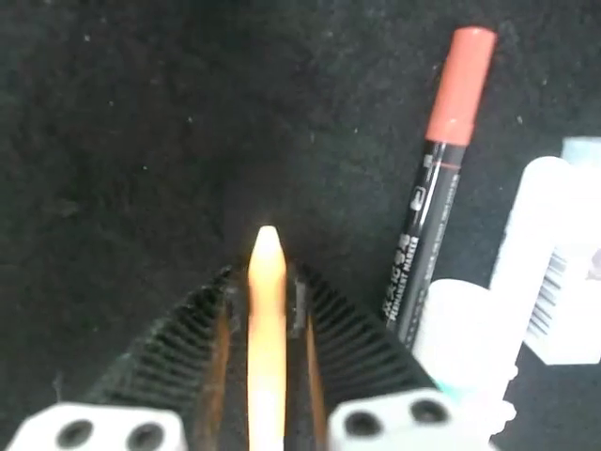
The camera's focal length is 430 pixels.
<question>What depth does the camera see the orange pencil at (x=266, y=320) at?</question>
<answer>~4.9 inches</answer>
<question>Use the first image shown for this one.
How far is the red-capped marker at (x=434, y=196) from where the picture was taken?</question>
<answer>~4.4 inches</answer>
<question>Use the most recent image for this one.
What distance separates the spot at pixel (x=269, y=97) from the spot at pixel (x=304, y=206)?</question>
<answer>~1.2 inches</answer>
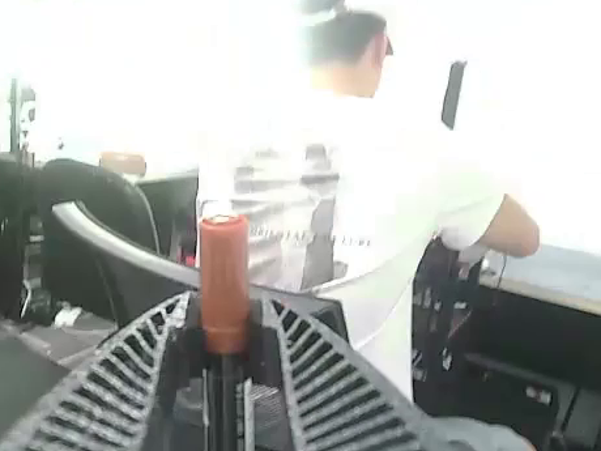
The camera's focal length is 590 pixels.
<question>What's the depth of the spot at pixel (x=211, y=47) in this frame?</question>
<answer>~90.7 inches</answer>
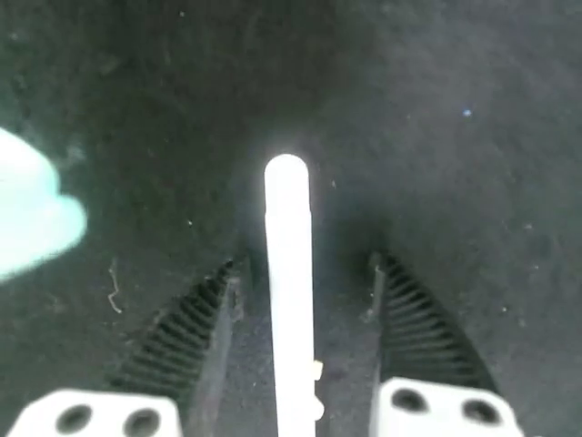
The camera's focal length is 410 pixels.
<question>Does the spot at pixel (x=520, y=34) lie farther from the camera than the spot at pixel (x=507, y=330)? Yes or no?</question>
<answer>No</answer>
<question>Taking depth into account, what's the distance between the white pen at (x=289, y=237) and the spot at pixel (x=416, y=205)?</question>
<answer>~1.5 inches</answer>
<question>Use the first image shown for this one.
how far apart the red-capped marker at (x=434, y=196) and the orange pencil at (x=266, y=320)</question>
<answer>~2.3 inches</answer>
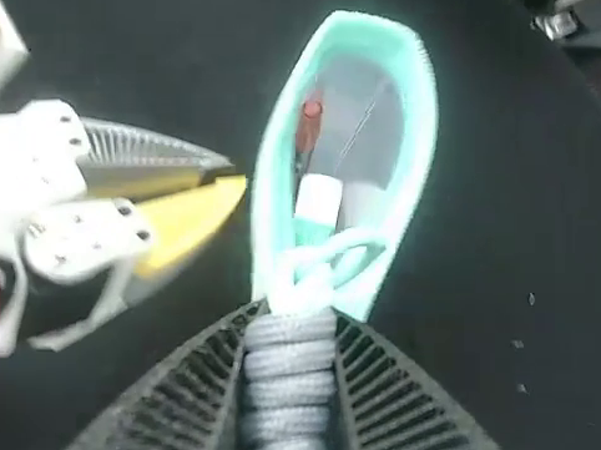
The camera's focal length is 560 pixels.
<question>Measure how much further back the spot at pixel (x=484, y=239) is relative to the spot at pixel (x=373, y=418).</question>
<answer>~12.2 inches</answer>
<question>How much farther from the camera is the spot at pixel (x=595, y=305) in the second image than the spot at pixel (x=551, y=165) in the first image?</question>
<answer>51.2 inches</answer>
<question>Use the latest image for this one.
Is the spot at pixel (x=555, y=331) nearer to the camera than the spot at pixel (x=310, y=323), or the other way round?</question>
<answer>The spot at pixel (x=310, y=323)</answer>
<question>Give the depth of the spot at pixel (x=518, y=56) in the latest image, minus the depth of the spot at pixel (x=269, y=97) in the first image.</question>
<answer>13.6 inches</answer>
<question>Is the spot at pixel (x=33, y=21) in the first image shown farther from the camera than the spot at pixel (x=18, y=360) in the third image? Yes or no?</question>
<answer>No</answer>
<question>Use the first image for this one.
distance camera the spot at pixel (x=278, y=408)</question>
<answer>~5.3 inches</answer>
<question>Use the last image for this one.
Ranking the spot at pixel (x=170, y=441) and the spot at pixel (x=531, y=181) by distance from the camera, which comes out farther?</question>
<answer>The spot at pixel (x=531, y=181)</answer>
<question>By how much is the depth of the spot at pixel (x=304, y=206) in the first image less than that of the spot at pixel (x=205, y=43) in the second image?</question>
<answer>86.4 inches</answer>
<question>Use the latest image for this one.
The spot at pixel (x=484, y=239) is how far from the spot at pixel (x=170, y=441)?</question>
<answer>~13.8 inches</answer>
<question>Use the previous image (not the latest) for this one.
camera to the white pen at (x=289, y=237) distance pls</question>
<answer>~4.8 inches</answer>
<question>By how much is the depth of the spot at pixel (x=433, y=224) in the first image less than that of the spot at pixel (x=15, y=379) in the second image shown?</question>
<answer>22.6 inches</answer>
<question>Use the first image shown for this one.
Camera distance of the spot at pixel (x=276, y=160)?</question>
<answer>~4.4 inches</answer>
